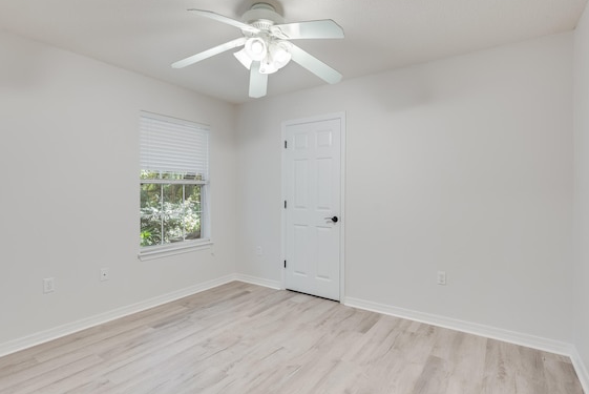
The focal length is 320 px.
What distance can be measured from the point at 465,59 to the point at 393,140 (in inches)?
36.6

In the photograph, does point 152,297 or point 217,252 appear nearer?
point 152,297

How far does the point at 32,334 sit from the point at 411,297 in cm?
326

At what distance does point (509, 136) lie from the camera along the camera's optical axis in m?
2.50

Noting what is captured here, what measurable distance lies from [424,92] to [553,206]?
143cm

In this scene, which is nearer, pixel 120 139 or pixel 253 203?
pixel 120 139

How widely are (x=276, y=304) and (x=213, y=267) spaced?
1.13 m

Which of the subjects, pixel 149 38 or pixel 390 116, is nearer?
pixel 149 38

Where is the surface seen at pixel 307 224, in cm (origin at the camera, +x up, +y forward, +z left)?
(-33, 380, -16)

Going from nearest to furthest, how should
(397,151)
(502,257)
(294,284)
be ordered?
(502,257), (397,151), (294,284)

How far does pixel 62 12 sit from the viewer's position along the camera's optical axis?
87.7 inches

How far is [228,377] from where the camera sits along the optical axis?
2159mm

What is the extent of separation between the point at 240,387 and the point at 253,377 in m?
0.12

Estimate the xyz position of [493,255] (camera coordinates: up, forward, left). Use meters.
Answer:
(-0.50, 2.60, -1.70)

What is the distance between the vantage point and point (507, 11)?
203 centimetres

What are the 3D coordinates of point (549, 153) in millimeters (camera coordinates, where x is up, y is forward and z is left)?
(334, 2339, -1982)

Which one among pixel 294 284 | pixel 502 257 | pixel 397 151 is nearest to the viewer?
pixel 502 257

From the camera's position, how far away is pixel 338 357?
2.38 metres

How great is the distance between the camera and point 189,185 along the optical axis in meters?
4.01

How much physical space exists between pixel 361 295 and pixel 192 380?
6.11ft

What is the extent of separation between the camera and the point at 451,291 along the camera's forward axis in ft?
9.23

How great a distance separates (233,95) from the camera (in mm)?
4000

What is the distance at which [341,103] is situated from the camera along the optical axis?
11.4 feet
